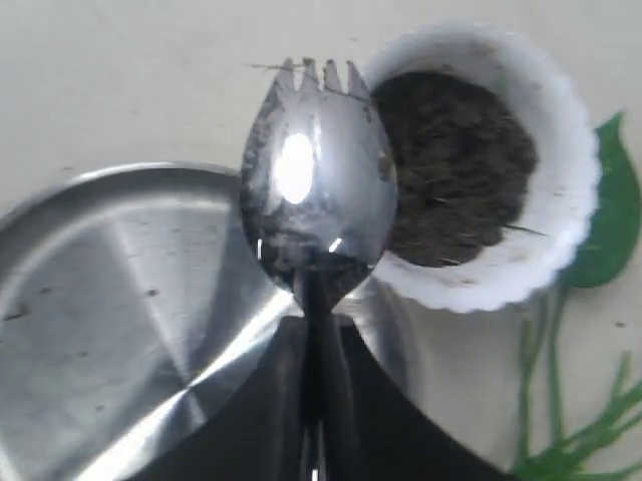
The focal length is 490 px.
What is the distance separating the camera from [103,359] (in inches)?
10.40

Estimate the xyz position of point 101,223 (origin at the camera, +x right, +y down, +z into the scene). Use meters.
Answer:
(-0.118, 0.001, 0.269)

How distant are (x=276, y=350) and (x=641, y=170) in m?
0.331

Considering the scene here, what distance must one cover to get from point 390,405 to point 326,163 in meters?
0.062

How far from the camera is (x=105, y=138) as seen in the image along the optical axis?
0.280 meters

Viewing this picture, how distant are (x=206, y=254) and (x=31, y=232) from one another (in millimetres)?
87

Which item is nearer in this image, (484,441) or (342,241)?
(342,241)

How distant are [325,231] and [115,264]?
187 mm

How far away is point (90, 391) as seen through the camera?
0.859 feet

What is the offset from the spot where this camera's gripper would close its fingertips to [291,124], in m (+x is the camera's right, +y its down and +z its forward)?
(-0.007, -0.056, 0.004)

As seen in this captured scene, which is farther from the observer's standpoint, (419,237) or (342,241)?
(419,237)

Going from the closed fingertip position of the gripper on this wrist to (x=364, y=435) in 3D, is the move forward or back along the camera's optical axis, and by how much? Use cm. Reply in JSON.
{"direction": "back", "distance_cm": 5.0}

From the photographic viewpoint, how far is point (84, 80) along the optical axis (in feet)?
0.905

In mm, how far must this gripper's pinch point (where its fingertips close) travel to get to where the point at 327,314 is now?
10

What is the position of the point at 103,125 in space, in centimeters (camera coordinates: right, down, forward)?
(-12.1, -5.4, 27.9)

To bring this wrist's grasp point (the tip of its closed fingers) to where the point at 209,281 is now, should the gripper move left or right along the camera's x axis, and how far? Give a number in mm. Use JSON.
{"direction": "left", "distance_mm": 61}

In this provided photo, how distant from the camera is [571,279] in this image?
1.047 feet

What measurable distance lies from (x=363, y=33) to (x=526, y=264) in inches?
6.39

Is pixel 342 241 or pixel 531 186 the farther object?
pixel 531 186

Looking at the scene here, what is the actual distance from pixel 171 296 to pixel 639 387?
0.307 meters

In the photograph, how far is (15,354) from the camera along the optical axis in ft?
0.837

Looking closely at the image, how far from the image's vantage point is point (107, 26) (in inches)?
10.84

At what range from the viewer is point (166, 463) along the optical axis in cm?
6.2

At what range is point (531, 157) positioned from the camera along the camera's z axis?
0.263 meters

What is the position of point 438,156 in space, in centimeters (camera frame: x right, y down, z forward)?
(6.4, -3.5, 26.5)
